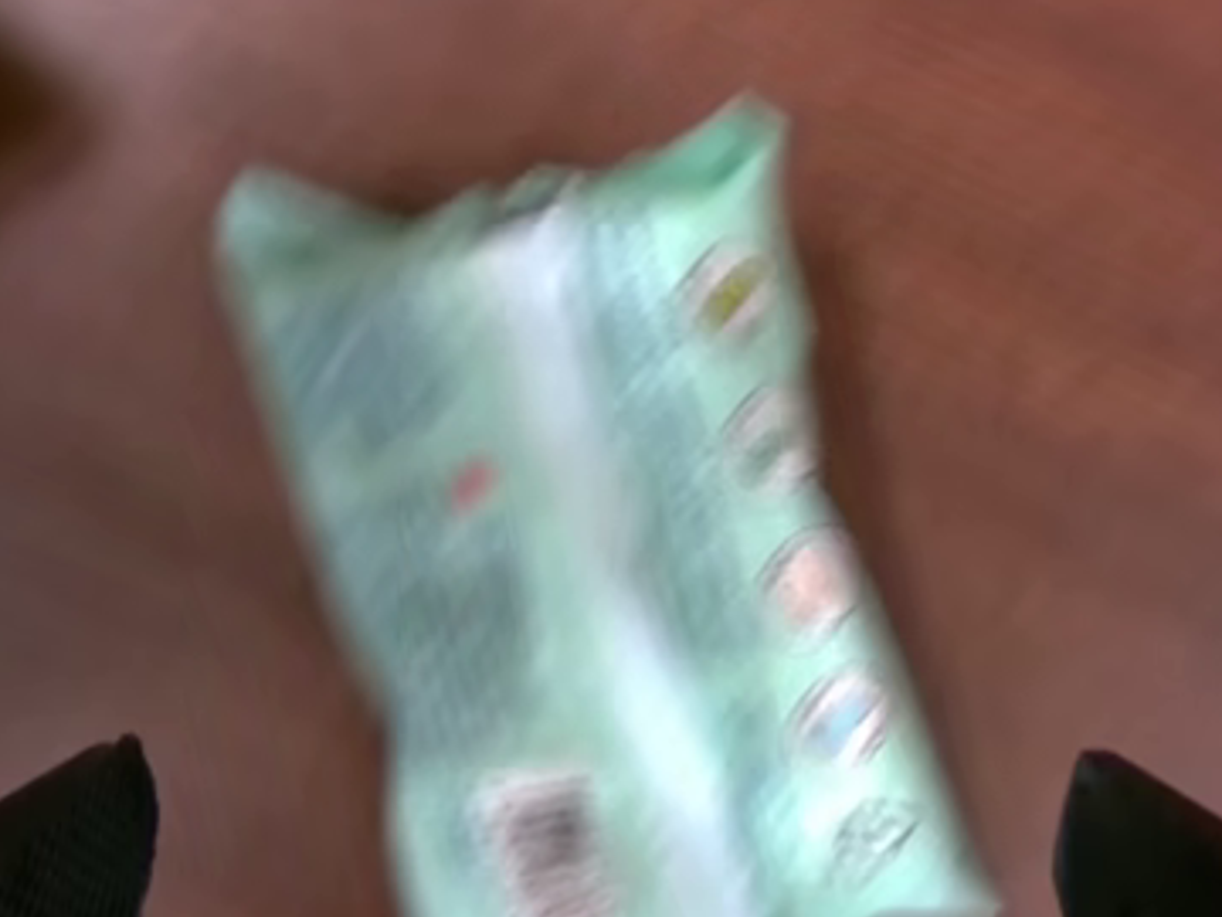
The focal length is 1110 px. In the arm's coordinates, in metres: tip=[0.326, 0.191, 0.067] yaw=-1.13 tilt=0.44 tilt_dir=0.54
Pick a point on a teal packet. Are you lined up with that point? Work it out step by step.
Teal packet: pixel (670, 806)
Going straight down, the gripper lands at: (623, 663)
Error right in the image ~ 0.006 m
Error up in the image ~ -0.020 m
Image right, in the arm's axes = (cos(yaw), sin(yaw)) = (cos(-1.13), sin(-1.13)) = (0.427, -0.904)
Image up, in the arm's axes = (-sin(yaw), cos(yaw)) = (0.904, 0.427)
Move = error right * image right + error up * image up = 0.006 * (0.427, -0.904) + (-0.020) * (0.904, 0.427) = (-0.016, -0.014) m
Target = tip + move = (0.326, 0.191) + (-0.016, -0.014) = (0.310, 0.177) m
Length of the move = sqrt((-0.016)**2 + (-0.014)**2) = 0.021 m
Lined up (within 0.02 m)? 0.021 >= 0.02, so no
